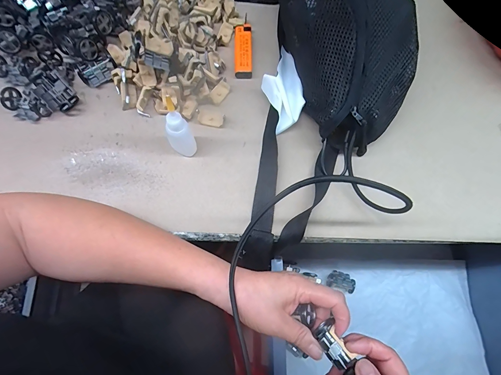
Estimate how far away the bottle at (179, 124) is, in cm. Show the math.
Opposite edges: (166, 95), (193, 156)
Physical span ≈ 7.3 cm
Apparent span = √((193 - 166)² + (156 - 95)²) = 67 px
Focal length ≈ 270 px
Distance = focal length · physical span / apparent span = 270 · 7.3 / 67 = 29.4 cm
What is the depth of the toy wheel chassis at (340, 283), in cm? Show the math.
Opposite edges: (326, 276), (355, 289)
Physical span ≈ 6.0 cm
Apparent span = √((355 - 326)² + (289 - 276)²) = 32 px
Distance = focal length · physical span / apparent span = 270 · 6.0 / 32 = 50.6 cm
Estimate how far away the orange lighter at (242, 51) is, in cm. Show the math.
Opposite edges: (245, 22), (245, 79)
Physical span ≈ 7.7 cm
Apparent span = 79 - 22 = 57 px
Distance = focal length · physical span / apparent span = 270 · 7.7 / 57 = 36.5 cm
